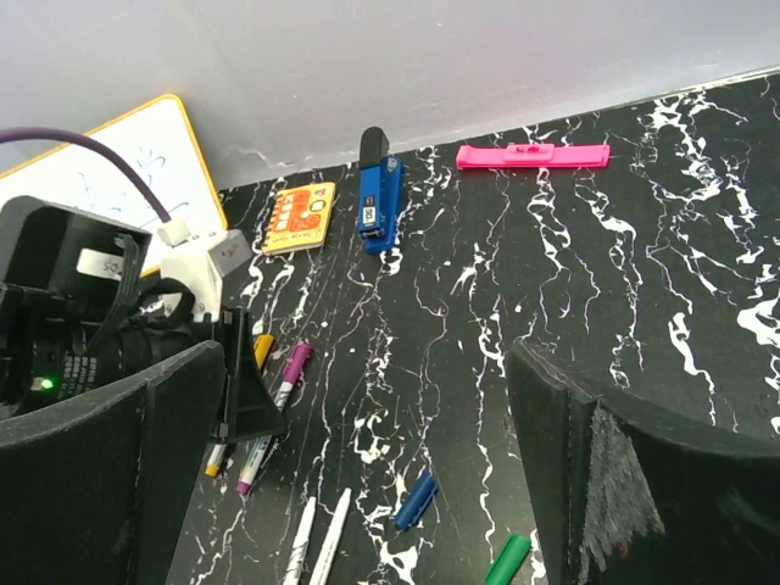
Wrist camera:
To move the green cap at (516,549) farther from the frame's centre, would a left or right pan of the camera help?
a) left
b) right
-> a
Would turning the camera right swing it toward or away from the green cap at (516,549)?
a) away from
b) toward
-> b
